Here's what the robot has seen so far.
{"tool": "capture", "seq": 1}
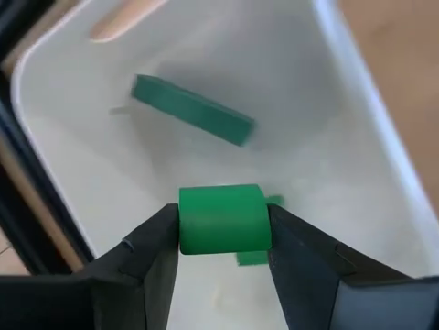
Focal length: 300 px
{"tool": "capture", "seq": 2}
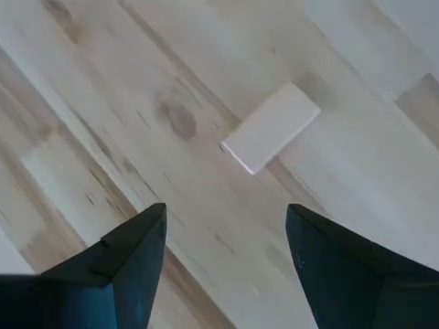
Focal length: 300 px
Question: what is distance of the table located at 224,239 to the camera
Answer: about 0.205 m

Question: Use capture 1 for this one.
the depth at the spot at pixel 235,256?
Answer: about 0.209 m

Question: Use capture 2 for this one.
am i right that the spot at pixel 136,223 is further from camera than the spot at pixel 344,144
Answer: no

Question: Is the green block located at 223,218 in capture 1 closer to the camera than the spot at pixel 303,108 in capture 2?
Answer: yes

